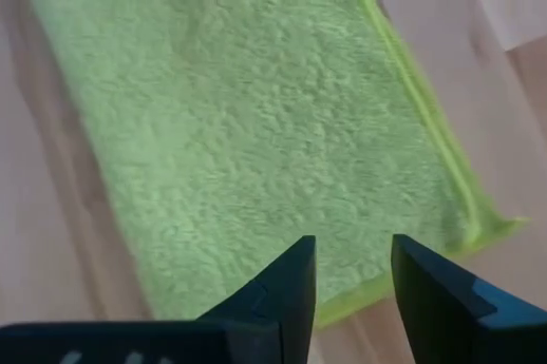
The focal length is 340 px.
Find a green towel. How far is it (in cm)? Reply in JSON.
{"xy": [270, 137], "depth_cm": 16.3}
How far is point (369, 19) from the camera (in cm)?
16.6
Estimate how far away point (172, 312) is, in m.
0.157
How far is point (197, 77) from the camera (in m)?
0.169
